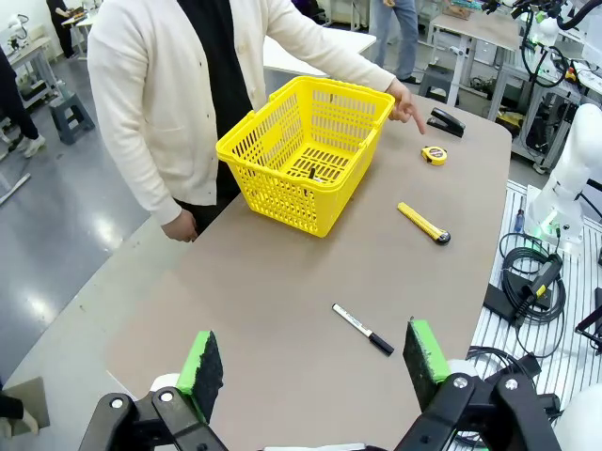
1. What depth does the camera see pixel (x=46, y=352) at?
about 141.2cm
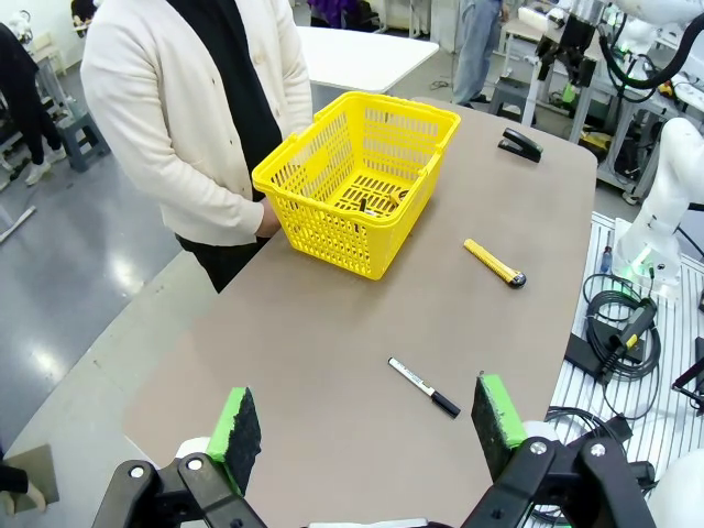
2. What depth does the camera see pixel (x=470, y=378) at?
about 58.8cm
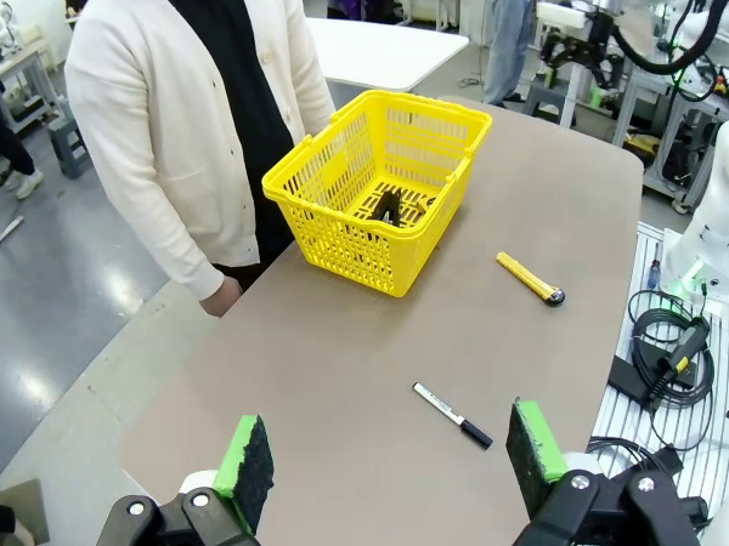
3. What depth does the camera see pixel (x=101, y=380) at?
about 163.2cm
